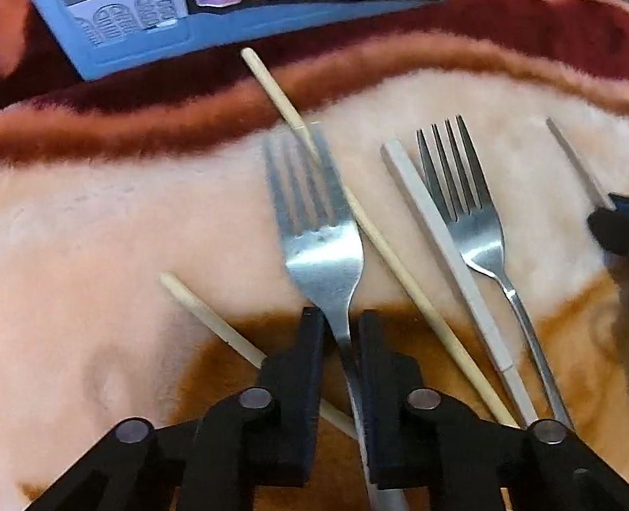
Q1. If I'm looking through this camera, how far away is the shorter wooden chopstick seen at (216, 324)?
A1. Depth: 12.0 centimeters.

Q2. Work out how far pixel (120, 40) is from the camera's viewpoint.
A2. About 12.5 centimeters.

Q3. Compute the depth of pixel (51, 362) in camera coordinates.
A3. About 11.4 centimeters.

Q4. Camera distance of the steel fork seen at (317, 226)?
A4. Maybe 12.5 centimeters.

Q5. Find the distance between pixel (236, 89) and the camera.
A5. 13.7 centimeters.

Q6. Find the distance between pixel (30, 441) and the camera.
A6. That's 10.8 centimeters.

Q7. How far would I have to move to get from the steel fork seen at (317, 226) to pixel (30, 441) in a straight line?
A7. Estimated: 13.2 centimeters.

